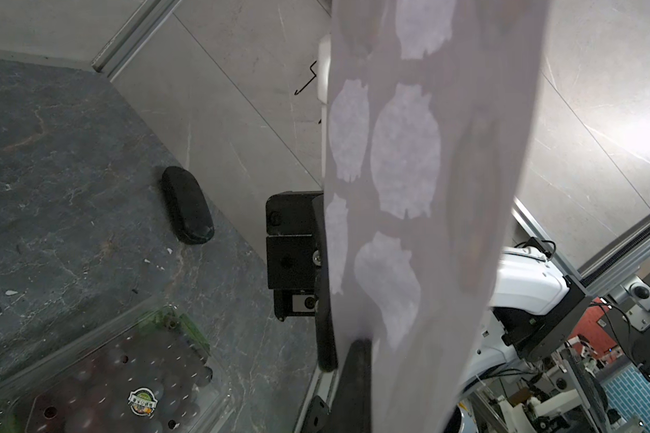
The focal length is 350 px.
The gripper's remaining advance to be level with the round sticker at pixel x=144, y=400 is 5.0 inches.
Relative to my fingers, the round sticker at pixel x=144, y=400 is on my left.
